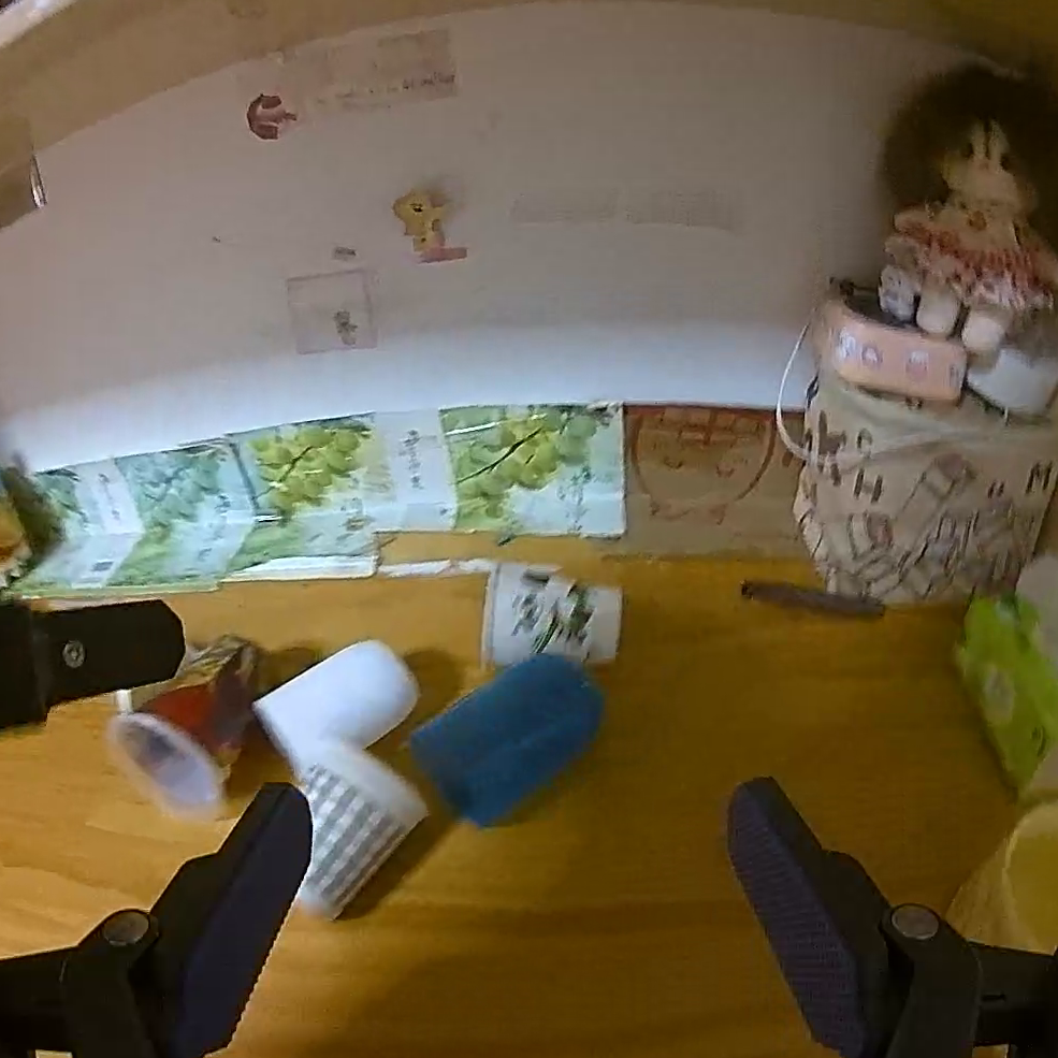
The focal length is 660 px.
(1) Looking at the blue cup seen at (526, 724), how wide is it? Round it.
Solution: 6 centimeters
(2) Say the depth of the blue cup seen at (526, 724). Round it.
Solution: 36 centimeters
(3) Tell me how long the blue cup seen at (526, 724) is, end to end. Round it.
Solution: 11 centimeters
